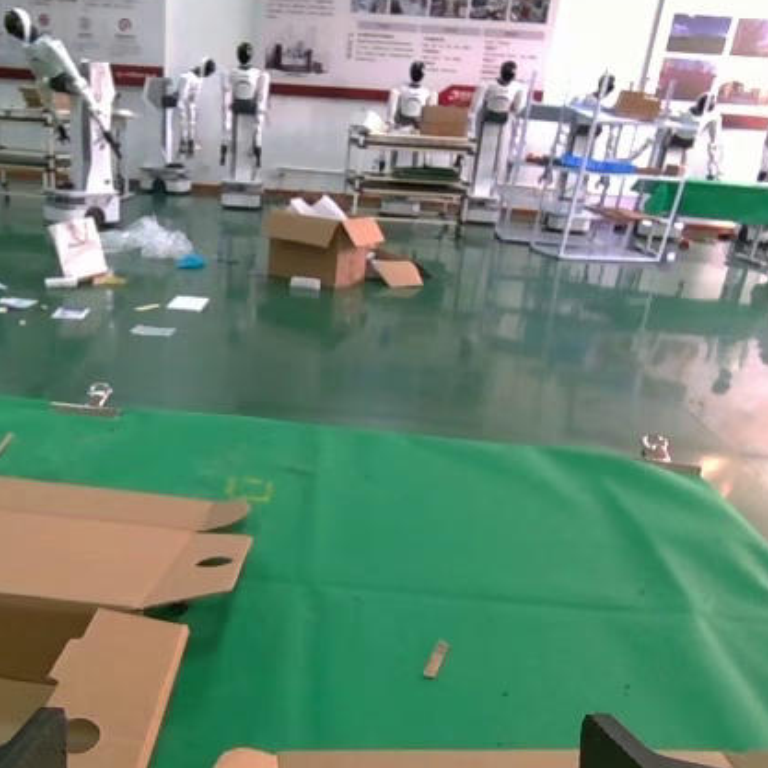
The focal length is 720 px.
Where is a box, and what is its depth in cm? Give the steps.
Pixel: (319, 249)
Edges: (269, 245), (368, 254)
Apparent span = sqrt((368 - 269)^2 + (254 - 245)^2) = 99 px
Physical span ≈ 57.2 cm
Depth = focal length * physical span / apparent span = 720 * 57.2 / 99 = 416.0 cm
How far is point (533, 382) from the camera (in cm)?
301.0
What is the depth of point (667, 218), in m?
4.535
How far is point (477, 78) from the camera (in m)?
5.423
